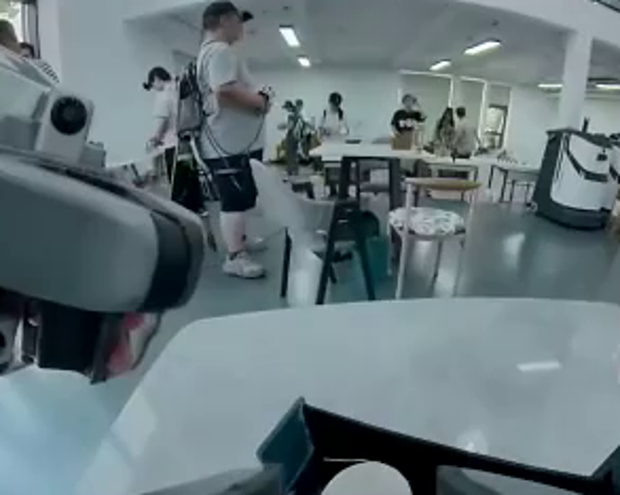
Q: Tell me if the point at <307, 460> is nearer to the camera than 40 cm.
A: Yes
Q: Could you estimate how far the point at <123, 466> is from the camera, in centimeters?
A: I'd estimate 20.4 cm.
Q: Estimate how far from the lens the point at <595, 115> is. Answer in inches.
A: It's about 151.3 in away.
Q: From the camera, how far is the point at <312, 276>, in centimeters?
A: Around 212.7 cm.
